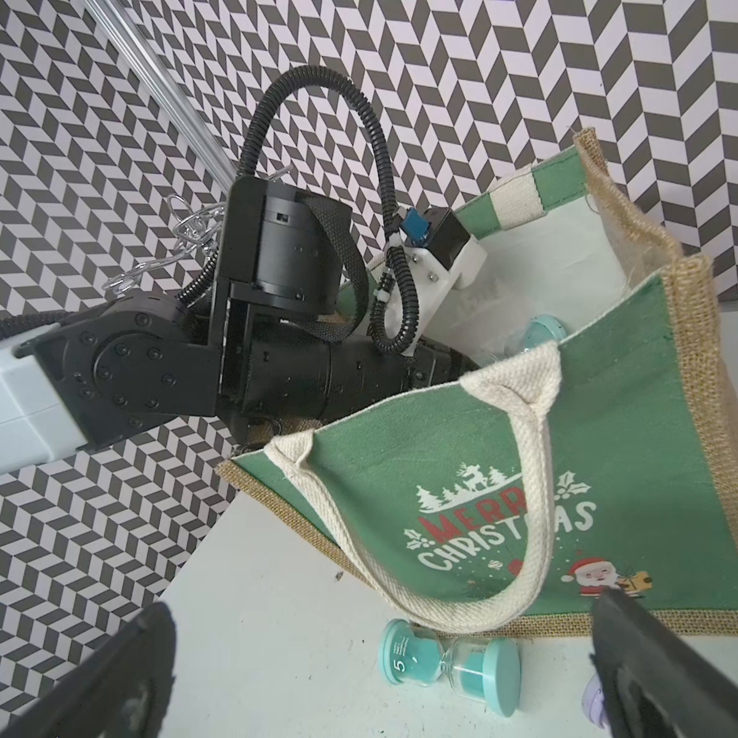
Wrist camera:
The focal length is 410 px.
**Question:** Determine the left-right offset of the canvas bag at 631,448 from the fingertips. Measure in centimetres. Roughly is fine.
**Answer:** right: 12 cm

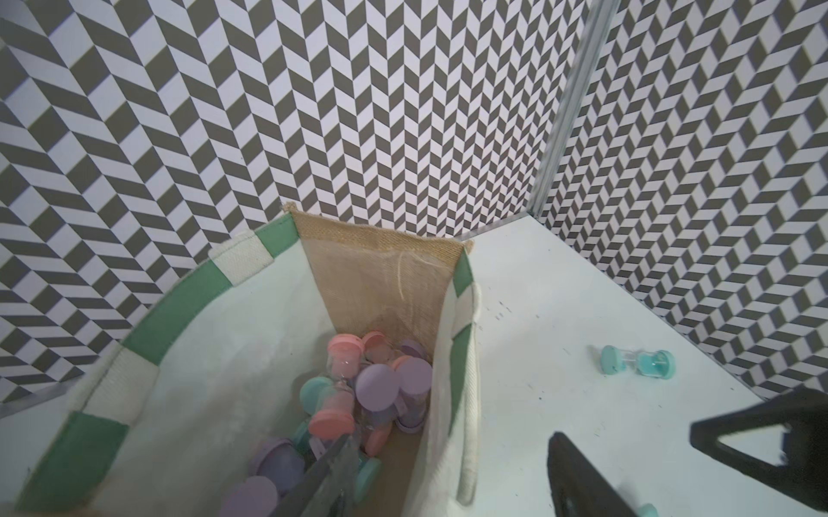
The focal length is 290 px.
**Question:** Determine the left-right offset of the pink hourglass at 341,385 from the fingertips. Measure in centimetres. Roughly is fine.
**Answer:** left: 10 cm

